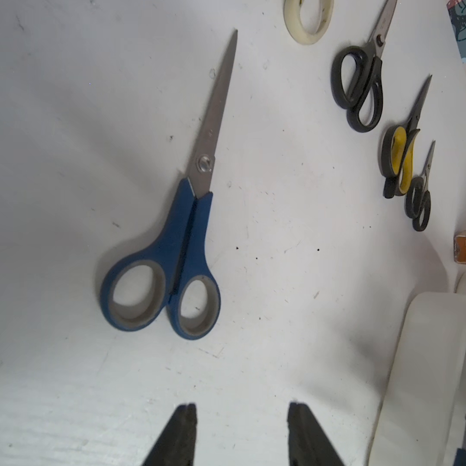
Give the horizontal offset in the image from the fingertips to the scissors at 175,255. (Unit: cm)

left 3.6 centimeters

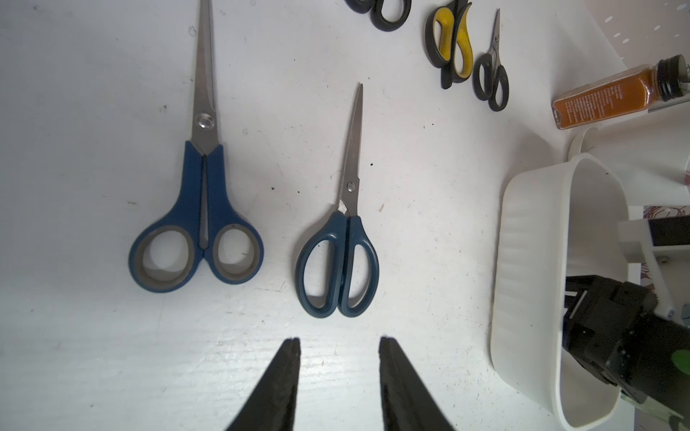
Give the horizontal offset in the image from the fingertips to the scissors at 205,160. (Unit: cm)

left 8.1 centimeters

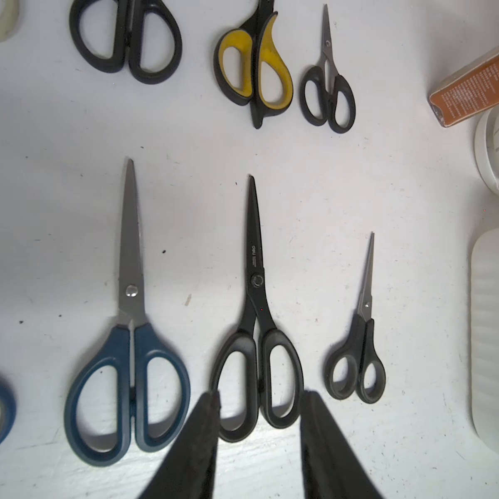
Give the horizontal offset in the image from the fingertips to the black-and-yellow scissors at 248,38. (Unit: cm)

left 1.1 centimeters

